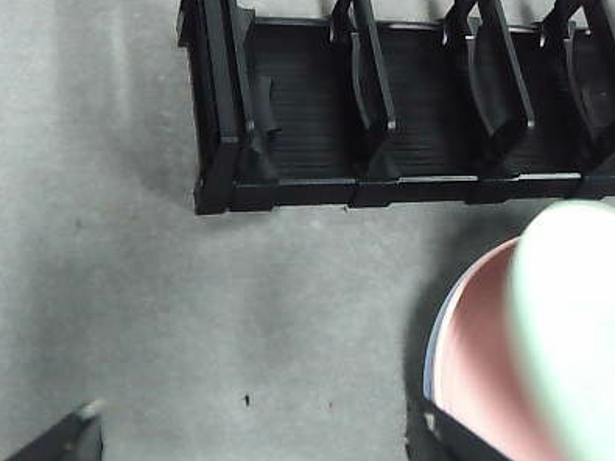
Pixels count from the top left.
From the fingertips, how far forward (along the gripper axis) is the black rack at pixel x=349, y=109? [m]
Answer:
0.304
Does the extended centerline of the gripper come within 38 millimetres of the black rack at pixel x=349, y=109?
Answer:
No
